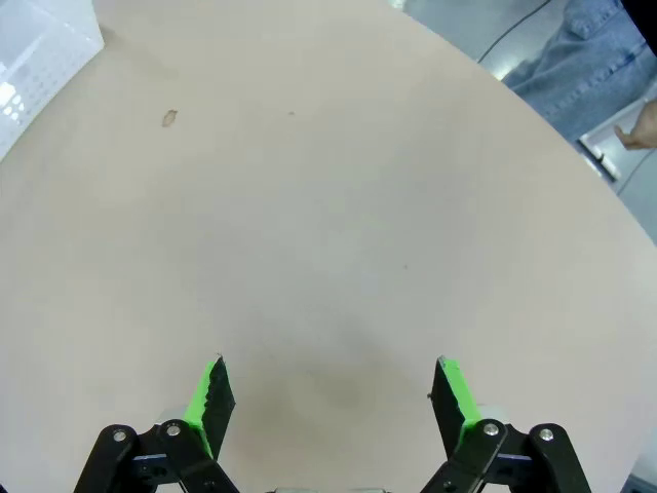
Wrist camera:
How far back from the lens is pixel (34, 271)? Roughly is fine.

Roughly 0.23 m from the viewpoint.

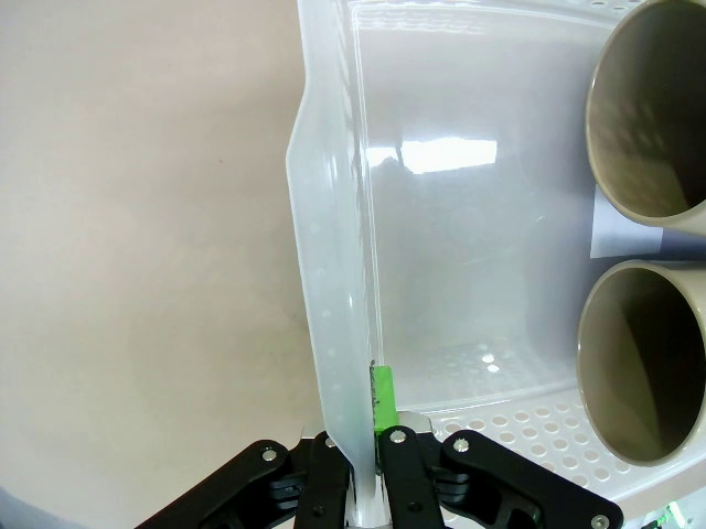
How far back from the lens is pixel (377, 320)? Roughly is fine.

Roughly 0.19 m from the viewpoint.

